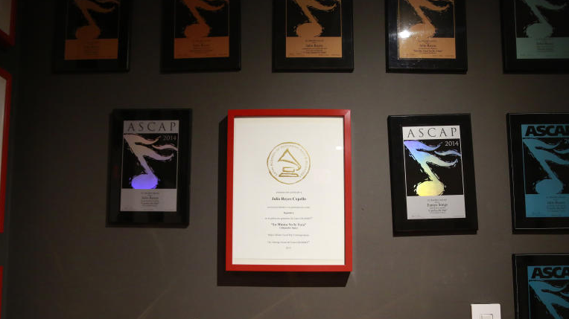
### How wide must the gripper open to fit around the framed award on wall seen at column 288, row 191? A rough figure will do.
~0.3 m

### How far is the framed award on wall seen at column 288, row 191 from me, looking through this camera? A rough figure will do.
~1.2 m

